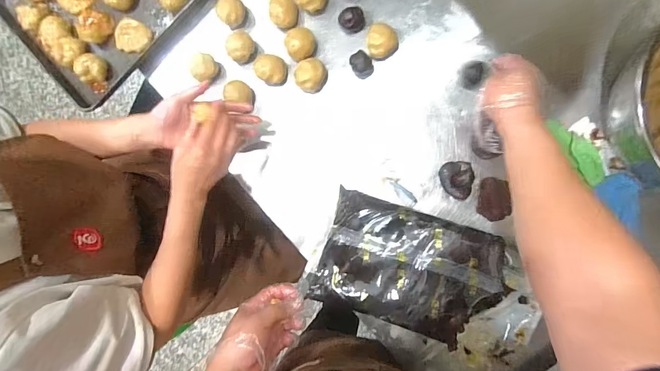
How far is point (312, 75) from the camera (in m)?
0.607
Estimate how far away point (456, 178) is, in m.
0.586
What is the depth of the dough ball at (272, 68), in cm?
64.2
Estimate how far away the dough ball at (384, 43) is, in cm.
61.1
